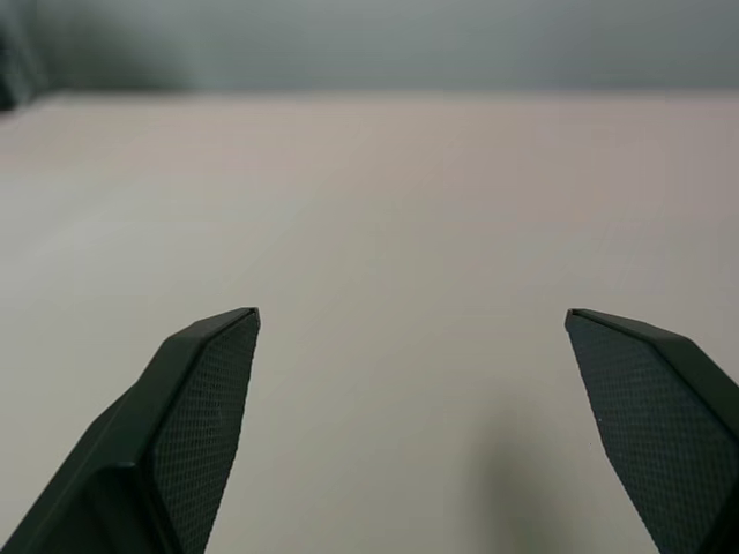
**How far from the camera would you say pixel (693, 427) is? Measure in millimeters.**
The camera is 63 mm from pixel (693, 427).

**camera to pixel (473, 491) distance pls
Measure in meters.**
It's roughly 0.132 m from the lens.

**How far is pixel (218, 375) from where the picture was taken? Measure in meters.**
Looks like 0.077 m.

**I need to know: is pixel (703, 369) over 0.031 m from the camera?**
Yes

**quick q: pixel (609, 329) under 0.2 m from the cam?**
Yes

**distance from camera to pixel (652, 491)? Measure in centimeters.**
It's about 7.2 cm away.

